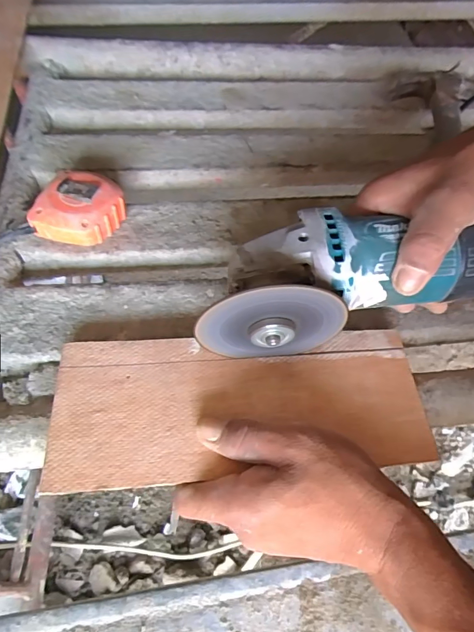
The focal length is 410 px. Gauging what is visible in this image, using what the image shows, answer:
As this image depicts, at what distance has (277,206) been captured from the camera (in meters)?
0.404

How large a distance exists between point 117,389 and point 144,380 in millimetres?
19

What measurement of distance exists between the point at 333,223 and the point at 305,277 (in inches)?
1.60

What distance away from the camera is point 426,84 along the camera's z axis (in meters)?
0.501

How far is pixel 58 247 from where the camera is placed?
35.3cm

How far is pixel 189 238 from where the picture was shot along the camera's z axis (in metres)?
0.373

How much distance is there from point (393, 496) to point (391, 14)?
99.8 cm

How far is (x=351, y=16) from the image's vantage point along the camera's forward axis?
85.6 cm

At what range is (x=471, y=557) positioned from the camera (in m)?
0.311

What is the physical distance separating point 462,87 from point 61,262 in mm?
511

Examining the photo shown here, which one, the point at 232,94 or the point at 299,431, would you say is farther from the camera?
the point at 232,94

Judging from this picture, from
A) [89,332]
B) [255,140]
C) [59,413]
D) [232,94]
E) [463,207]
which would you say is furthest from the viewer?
[232,94]

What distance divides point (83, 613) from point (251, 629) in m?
0.113

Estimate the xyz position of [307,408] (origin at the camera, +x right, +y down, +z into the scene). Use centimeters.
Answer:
(4.8, 6.4, 28.1)

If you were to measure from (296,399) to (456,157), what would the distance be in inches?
7.25

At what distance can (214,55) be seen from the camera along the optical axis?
20.91 inches

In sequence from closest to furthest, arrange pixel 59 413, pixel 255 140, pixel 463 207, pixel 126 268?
pixel 463 207, pixel 59 413, pixel 126 268, pixel 255 140

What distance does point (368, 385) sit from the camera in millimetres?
293

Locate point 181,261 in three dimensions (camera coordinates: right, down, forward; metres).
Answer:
(-0.050, -0.050, 0.370)

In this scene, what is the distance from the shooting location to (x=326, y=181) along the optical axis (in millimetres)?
448

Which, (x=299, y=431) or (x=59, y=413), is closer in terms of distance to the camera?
(x=299, y=431)

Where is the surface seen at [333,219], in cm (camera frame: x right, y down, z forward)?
(6.2, -6.2, 26.4)

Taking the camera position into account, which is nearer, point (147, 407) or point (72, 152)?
point (147, 407)
